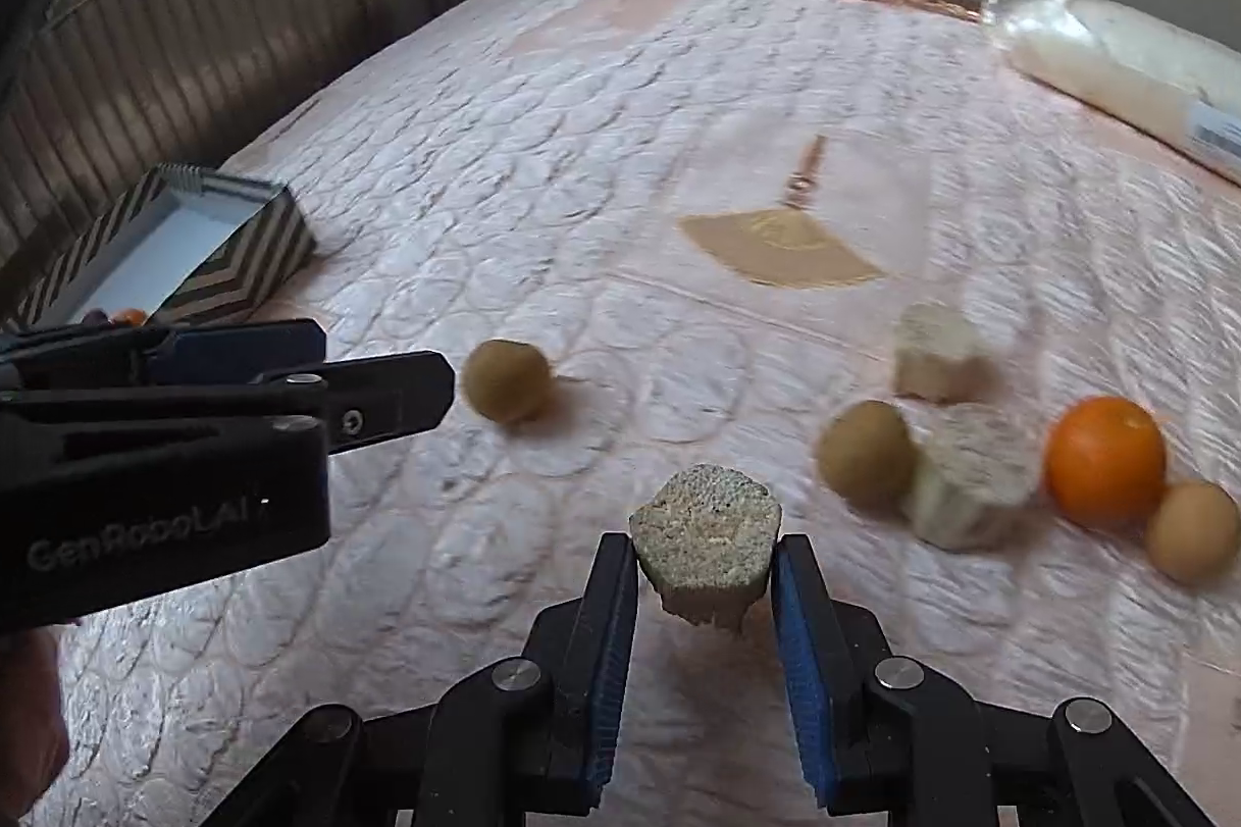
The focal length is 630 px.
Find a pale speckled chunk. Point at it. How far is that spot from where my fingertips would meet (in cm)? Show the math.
Where the fingertips would meet: at (696, 568), depth ≈ 12.9 cm
Pale speckled chunk: at (706, 526), depth ≈ 11.8 cm
Forward = object depth - fingertip depth = 11.8 - 12.9 = -1.1 cm
Right of the fingertips ≈ 0.2 cm
Down from the fingertips ≈ -1.2 cm
Total distance = √(forward² + right² + down²) = √((-1.1)² + 0.2² + (-1.2)²) = 1.6 cm
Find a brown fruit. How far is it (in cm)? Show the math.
Position in the image: (510, 378)
Edges: (490, 340), (526, 425)
Size in the image = √((526 - 490)² + (425 - 340)²) = 92 px
True size ≈ 2.6 cm
Depth = focal length · true size / size in the image = 630 · 2.6 / 92 = 17.8 cm
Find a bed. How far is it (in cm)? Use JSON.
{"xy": [586, 132], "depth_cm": 28.2}
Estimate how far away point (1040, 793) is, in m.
0.060
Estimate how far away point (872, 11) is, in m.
0.375
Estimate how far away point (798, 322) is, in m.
0.191
